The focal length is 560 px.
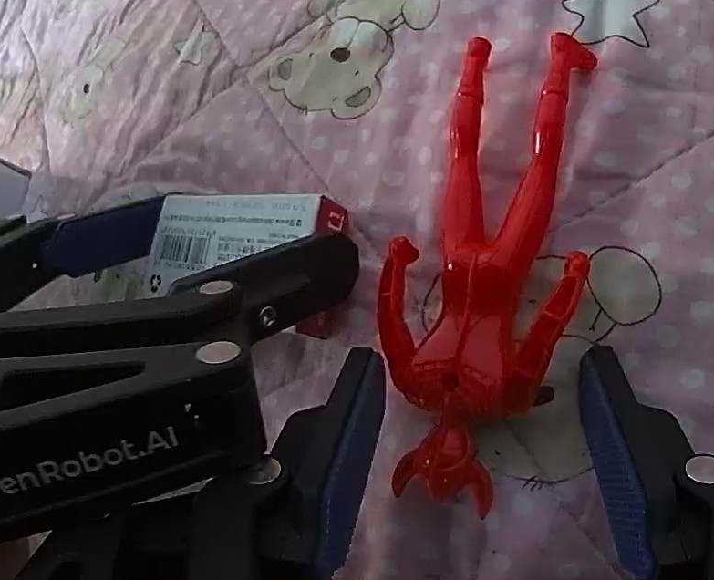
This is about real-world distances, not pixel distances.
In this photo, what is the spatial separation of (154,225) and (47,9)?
297mm

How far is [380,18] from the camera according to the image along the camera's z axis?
0.17 meters

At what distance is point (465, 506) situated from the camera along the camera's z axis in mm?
124

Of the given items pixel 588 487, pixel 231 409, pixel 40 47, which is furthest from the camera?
pixel 40 47

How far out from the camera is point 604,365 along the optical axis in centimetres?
10.1

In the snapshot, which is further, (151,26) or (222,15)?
(151,26)

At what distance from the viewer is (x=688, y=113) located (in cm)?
11.6

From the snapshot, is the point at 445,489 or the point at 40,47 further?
the point at 40,47

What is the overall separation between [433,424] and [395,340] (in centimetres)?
2.3

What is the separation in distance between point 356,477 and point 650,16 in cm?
13.7

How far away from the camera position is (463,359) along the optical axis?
0.12 m

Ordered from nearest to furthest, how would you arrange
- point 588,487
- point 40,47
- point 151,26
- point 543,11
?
1. point 588,487
2. point 543,11
3. point 151,26
4. point 40,47

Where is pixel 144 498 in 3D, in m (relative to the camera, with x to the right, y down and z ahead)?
(-0.034, 0.033, 0.079)

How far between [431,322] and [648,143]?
0.07 metres

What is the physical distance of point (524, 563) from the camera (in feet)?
0.37

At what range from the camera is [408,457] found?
5.25 inches

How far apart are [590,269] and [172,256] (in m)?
0.12

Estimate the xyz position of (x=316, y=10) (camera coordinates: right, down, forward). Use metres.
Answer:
(-0.019, -0.102, 0.191)

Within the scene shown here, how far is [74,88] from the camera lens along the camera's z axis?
0.28 metres

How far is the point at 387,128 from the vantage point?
0.16 meters

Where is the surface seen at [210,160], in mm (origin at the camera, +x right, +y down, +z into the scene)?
(-55, -46, 199)

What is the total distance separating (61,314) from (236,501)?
0.05 meters

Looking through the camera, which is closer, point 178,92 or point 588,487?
point 588,487
